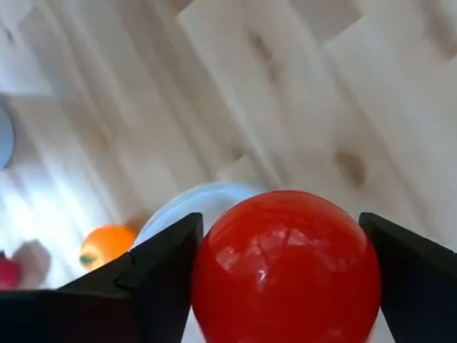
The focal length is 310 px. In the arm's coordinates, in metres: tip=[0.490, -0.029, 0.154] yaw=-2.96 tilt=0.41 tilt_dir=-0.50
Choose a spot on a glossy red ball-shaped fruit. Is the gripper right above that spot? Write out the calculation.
Glossy red ball-shaped fruit: pixel (285, 263)
Going straight down, the gripper lands at: (287, 230)
Offset right in the image ≈ 0.008 m
Offset up in the image ≈ 0.002 m
Image right, in the arm's axes = (cos(yaw), sin(yaw)) = (cos(-2.96), sin(-2.96)) = (-0.984, -0.181)
Image up, in the arm's axes = (-sin(yaw), cos(yaw)) = (0.181, -0.984)
Move = offset right × image right + offset up × image up = 0.008 × (-0.984, -0.181) + 0.002 × (0.181, -0.984) = (-0.008, -0.003) m
Target = tip + move = (0.490, -0.029) + (-0.008, -0.003) = (0.482, -0.032) m
Distance to move = √((-0.008)² + (-0.003)²) = 0.009 m
Lined up (within 0.02 m)? 0.009 < 0.02, so yes
